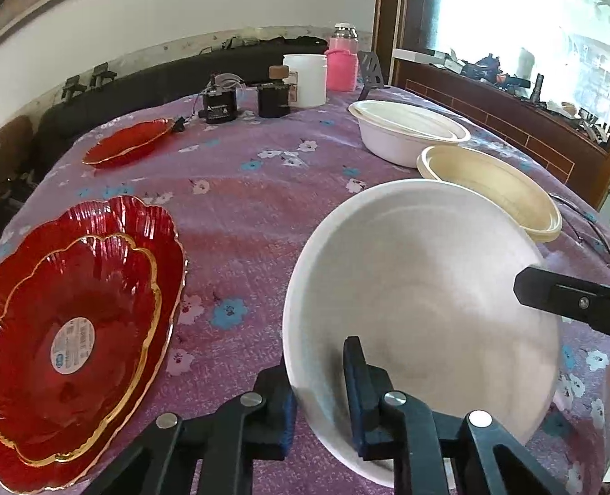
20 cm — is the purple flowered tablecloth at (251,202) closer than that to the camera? no
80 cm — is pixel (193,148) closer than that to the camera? yes
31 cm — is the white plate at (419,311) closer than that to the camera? yes
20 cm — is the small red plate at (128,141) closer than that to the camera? no
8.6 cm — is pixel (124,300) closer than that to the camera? no
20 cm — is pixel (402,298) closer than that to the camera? yes
